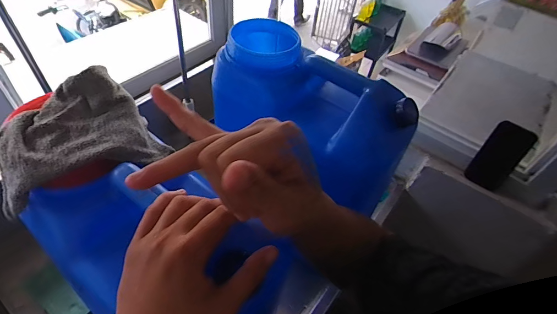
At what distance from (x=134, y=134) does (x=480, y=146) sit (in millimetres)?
704

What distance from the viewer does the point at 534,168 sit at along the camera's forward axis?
0.650 meters

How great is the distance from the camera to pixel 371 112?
1.429 ft

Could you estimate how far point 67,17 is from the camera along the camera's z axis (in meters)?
2.154

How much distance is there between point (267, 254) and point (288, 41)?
389 mm

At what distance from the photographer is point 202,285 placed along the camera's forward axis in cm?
24.2

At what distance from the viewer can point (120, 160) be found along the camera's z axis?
0.333 m

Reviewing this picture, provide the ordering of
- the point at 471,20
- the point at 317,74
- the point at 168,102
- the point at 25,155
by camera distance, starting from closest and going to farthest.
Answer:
1. the point at 168,102
2. the point at 25,155
3. the point at 317,74
4. the point at 471,20

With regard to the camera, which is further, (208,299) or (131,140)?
(131,140)

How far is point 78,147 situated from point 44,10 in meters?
2.355

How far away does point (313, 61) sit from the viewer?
0.484m

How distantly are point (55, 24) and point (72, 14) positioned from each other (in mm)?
124

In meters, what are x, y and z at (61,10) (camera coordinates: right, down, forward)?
(-1.390, -0.939, 2.098)

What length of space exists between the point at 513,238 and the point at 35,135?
33.81 inches

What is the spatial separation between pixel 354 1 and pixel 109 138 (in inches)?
99.26

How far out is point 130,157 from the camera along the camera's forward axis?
0.342m

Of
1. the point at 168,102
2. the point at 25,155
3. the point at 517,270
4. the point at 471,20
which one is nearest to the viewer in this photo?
the point at 168,102

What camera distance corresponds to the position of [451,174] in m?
0.731

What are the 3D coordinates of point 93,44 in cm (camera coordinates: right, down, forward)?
(-98.7, -60.1, 175.1)

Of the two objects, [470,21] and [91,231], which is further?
[470,21]

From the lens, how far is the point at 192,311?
0.771 feet

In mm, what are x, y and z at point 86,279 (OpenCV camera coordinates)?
(-192, 122, 326)

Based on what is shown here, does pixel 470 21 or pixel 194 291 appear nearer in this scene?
pixel 194 291
